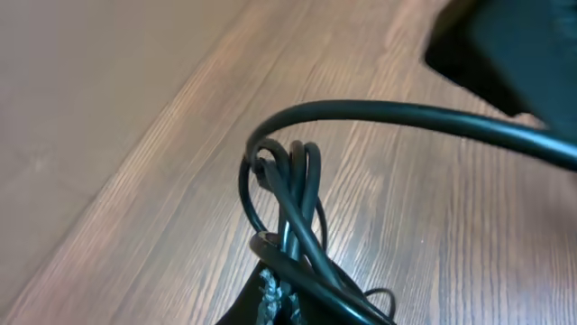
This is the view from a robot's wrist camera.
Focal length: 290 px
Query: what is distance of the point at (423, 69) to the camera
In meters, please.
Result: 0.540
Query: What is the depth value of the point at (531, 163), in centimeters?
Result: 41.2
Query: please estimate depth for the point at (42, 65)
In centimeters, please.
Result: 38.5
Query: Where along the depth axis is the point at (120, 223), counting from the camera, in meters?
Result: 0.470
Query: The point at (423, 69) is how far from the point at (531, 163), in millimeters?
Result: 237
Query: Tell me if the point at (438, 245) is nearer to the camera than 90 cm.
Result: yes
